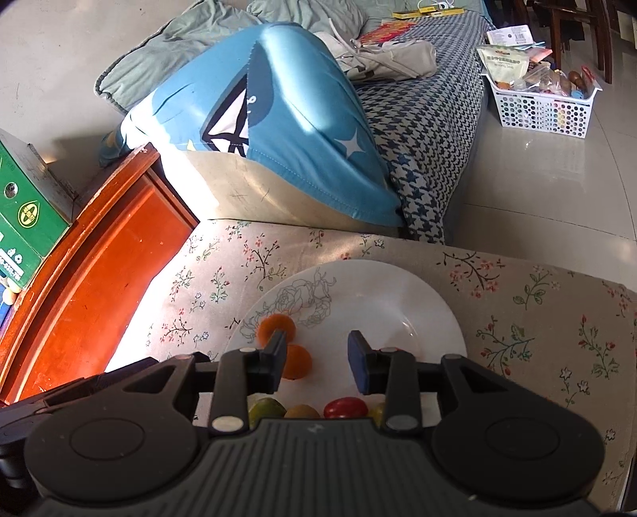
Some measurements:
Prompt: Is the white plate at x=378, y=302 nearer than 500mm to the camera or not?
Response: Yes.

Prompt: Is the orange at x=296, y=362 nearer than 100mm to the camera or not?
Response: No.

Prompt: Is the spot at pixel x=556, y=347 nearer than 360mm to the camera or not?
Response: Yes.

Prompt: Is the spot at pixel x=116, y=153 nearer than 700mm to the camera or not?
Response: Yes.

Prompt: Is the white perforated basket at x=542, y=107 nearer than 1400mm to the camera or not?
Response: Yes.

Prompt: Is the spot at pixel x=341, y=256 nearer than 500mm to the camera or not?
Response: Yes.

